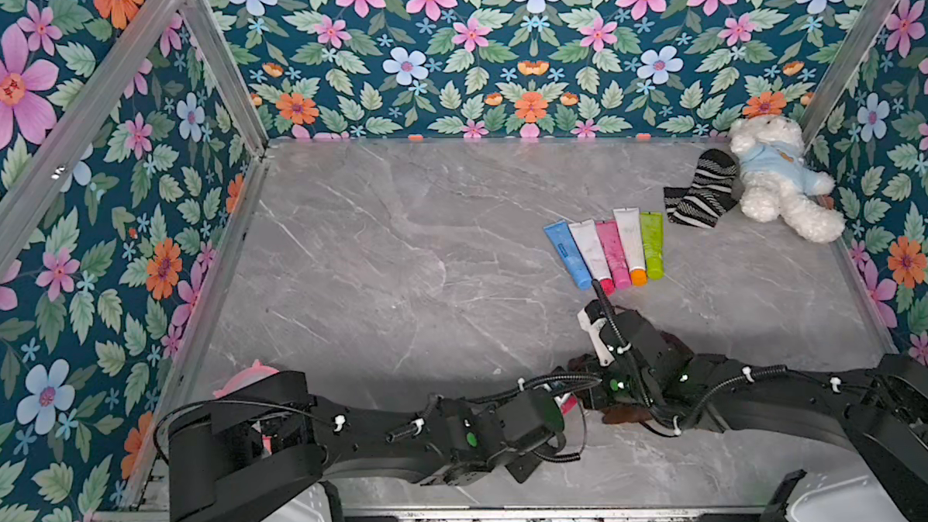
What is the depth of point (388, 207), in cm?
111.6
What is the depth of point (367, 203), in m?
1.123
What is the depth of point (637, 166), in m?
1.193
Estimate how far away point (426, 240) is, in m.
1.063
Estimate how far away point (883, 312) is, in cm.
101.6
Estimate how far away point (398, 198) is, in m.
1.127
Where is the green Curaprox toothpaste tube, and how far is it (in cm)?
(653, 222), 108.0 cm
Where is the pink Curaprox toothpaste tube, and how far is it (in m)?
(609, 232), 1.064 m
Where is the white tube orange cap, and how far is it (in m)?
(629, 220), 1.082 m
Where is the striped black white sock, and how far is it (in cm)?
(716, 185), 112.1 cm
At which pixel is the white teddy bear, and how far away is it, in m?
(778, 184), 1.044 m
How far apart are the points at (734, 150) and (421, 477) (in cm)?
81.7
